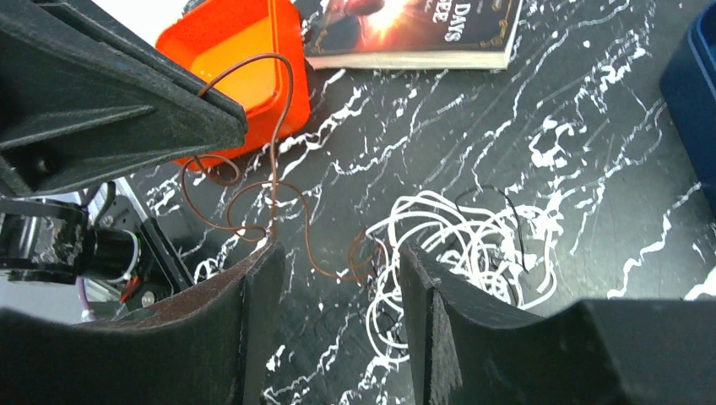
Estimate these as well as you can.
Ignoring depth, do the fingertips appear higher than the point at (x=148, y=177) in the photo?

No.

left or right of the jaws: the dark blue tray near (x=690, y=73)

Pretty sure it's right.

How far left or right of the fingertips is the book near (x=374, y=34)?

Roughly 1.1 inches to the right.

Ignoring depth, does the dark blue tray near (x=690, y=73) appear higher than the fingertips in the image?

Yes.

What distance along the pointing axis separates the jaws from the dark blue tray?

About 4.8 inches.

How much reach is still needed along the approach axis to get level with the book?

Close to 11.4 inches.

